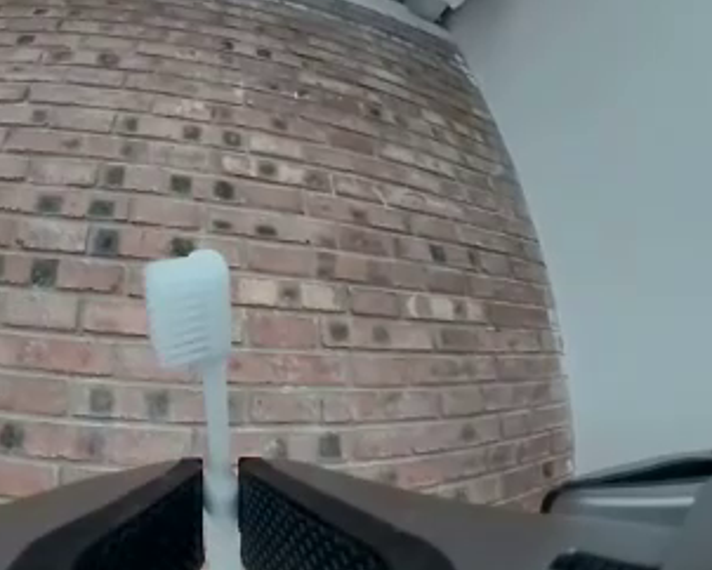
Q: Tell me the distance from the camera to the brick wall near (57, 163). Report lengths in cm. Number only.
A: 41.3
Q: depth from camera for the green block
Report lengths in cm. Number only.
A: no green block visible
Q: Give a pixel on the toothbrush, and its distance along the optical axis in cm.
A: (218, 486), 9.8 centimeters
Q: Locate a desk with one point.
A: no desk visible
